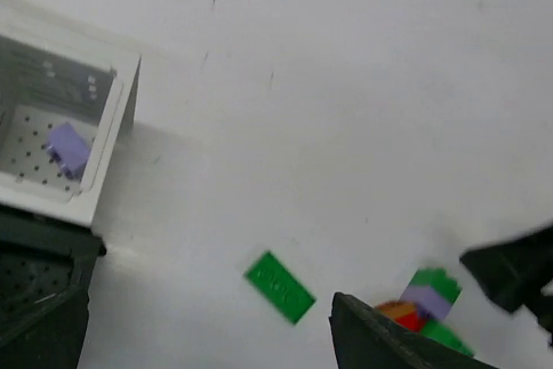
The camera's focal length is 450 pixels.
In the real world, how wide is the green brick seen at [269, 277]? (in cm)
3.0
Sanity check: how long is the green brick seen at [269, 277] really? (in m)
0.065
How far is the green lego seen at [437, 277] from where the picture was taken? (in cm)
41.3
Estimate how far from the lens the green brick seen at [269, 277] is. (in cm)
39.8
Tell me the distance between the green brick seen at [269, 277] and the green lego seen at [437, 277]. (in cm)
15.8
